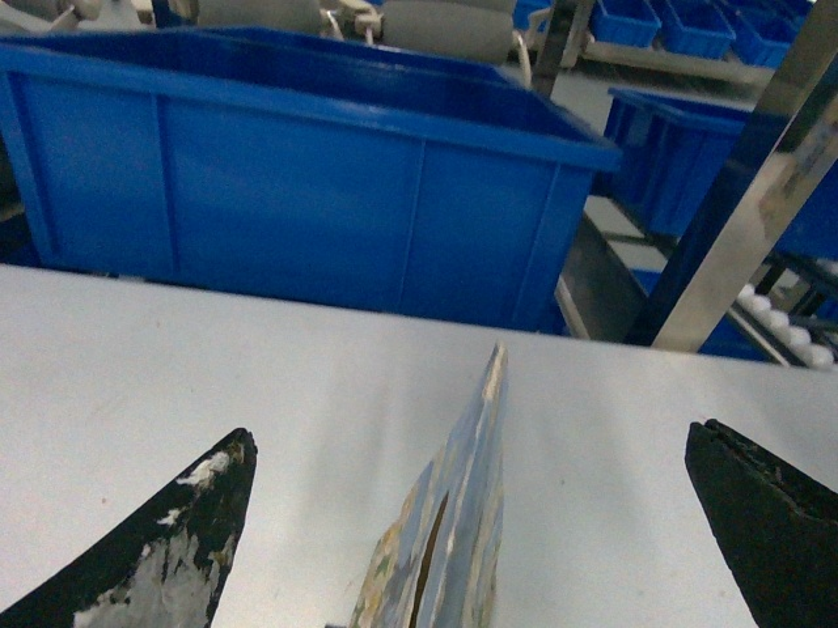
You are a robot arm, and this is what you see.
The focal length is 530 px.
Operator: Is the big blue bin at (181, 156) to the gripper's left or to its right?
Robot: left
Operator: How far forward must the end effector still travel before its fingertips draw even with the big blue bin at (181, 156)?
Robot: 319 mm
